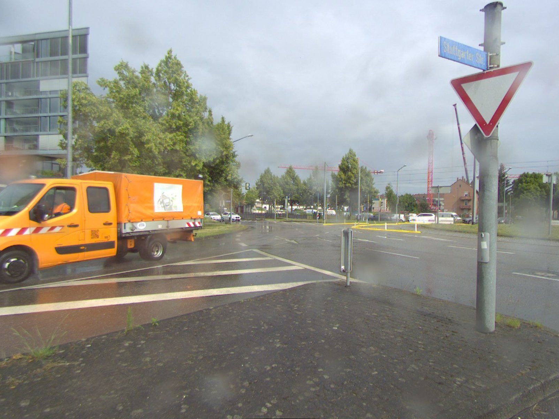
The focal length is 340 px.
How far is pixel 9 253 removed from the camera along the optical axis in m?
7.33

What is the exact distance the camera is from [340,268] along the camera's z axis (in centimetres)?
625

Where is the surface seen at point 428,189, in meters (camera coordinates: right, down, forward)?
(16.22, -2.11, 36.98)

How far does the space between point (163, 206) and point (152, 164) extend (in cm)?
1075

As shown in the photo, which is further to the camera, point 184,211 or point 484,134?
point 184,211

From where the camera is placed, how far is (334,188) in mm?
73351

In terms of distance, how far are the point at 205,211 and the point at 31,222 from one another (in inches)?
210

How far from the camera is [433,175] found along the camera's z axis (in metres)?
4.17

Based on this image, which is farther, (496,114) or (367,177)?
(367,177)

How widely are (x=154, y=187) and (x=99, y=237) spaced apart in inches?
84.1

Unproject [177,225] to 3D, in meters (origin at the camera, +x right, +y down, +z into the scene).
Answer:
(-3.28, 0.48, 11.13)

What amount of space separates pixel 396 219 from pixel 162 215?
4575 cm

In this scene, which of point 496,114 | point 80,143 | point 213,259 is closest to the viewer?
point 496,114

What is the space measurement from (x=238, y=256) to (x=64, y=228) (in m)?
4.64

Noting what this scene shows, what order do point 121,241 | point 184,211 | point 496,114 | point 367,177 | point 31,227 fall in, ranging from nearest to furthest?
1. point 496,114
2. point 31,227
3. point 121,241
4. point 184,211
5. point 367,177

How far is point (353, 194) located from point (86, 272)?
6995 cm

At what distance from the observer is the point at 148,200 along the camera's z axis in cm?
1010

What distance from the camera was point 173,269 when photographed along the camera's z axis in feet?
36.9

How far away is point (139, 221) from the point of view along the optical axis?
989 centimetres

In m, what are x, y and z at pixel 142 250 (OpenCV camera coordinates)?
(-4.79, 1.38, 12.16)

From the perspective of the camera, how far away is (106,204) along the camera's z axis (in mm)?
9007

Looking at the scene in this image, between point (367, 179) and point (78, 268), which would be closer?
point (78, 268)

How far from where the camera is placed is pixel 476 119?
3990 millimetres
